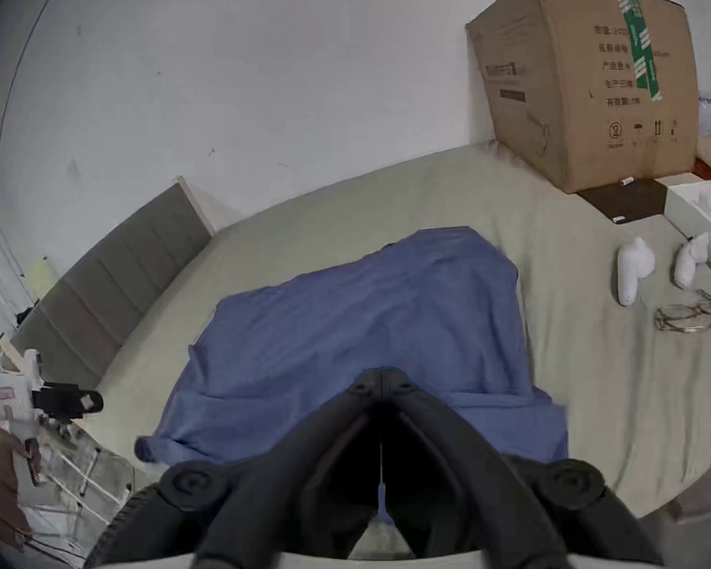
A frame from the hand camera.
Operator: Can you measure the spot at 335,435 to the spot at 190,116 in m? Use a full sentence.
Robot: The real-world distance between the spot at 335,435 and the spot at 190,116 is approximately 1.493 metres.
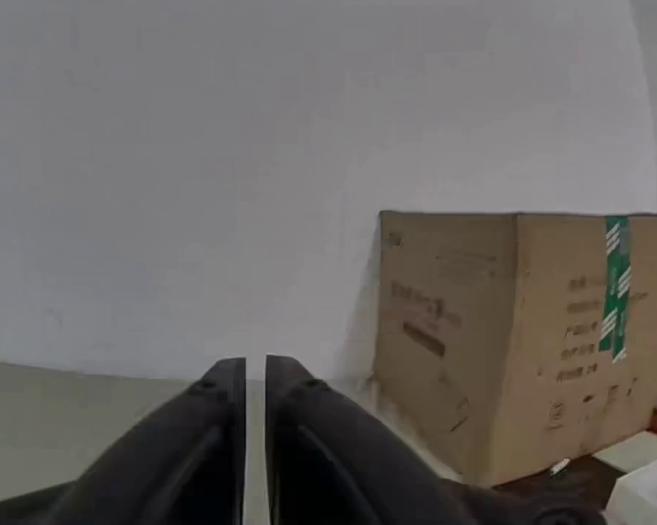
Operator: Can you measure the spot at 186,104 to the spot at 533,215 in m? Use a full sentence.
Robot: The real-world distance between the spot at 186,104 and the spot at 533,215 is approximately 0.901 metres.
